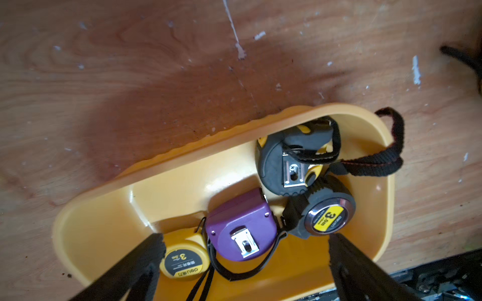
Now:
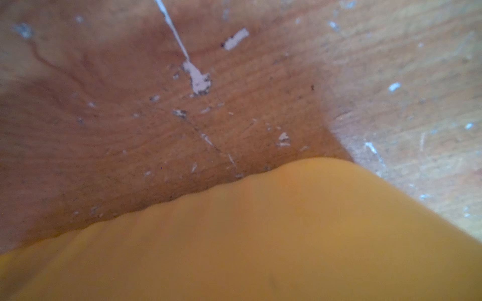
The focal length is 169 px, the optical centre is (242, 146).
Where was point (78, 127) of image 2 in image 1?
[180, 71]
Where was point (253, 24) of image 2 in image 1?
[267, 30]
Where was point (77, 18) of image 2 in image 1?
[194, 20]
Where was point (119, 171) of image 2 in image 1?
[194, 98]
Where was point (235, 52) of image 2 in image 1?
[258, 41]
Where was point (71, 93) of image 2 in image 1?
[182, 54]
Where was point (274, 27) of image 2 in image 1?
[276, 32]
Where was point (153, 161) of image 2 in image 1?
[212, 93]
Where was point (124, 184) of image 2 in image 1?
[194, 106]
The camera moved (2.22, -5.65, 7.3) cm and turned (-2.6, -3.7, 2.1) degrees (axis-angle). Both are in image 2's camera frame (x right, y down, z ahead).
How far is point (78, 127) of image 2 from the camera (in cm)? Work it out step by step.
In image 1: (180, 71)
Lens distortion: small
Without the rotation = (180, 71) rotated by (2.6, 3.7, -2.1) degrees = (188, 66)
Disparity in x = 188 - 78 = 110 px
Pixels from centre = 188 - 242 = -54 px
Depth = (focal length × move right - pixels from centre × move ahead) / disparity = (169 × 2.22 - (-54) × 7.3) / 110 = (375.18 - (-394.2)) / 110 = 769.38 / 110 = 7.0 cm
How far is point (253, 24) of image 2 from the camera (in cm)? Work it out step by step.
In image 1: (267, 30)
Lens distortion: small, but non-square pixels can throw off triangulation
Estimated depth ≈ 5.9 cm
